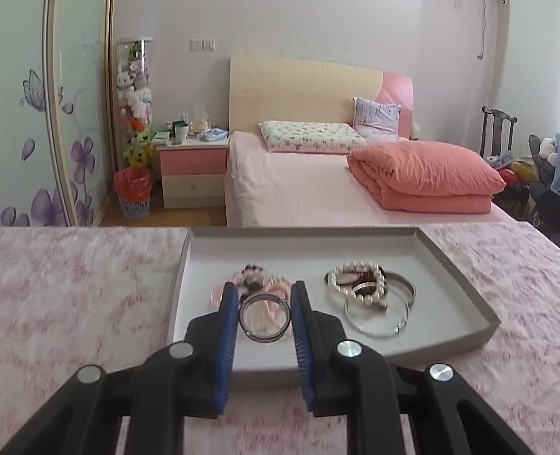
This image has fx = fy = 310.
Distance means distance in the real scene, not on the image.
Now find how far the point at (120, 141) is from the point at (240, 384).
That's roughly 226.4 centimetres.

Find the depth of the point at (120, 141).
It's roughly 200.0 centimetres from the lens.

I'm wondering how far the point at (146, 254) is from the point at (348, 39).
Around 228.3 centimetres.

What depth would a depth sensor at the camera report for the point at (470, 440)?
About 4.7 centimetres from the camera.

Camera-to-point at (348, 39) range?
Maybe 197.0 centimetres.

